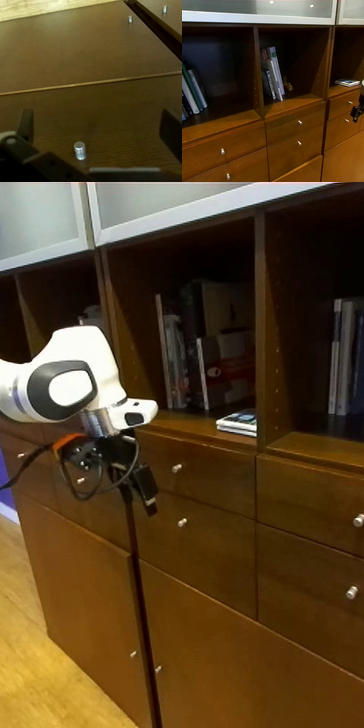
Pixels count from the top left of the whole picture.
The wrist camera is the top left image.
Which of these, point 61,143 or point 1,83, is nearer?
point 61,143

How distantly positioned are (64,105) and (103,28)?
15.81 inches

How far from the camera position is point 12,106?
373 millimetres

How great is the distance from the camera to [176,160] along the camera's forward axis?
0.248 m

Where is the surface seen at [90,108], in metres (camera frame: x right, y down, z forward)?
(-0.002, 0.025, 0.345)

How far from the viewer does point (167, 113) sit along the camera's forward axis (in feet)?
0.535

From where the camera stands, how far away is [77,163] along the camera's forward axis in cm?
25.4

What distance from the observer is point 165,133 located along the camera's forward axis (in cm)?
16.3

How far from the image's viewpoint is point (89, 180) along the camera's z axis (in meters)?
0.081

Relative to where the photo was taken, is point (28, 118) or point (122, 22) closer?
point (28, 118)

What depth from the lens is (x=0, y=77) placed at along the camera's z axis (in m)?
0.481

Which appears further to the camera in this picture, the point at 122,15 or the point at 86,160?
the point at 122,15

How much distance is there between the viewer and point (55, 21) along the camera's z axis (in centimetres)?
88.6

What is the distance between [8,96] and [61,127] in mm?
148

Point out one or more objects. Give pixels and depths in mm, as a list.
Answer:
- small silvery knob (80,151): 254 mm

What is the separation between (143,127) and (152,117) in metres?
0.022

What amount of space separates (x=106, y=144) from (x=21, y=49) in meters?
0.456

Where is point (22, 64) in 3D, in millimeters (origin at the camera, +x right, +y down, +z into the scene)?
(-160, -62, 532)
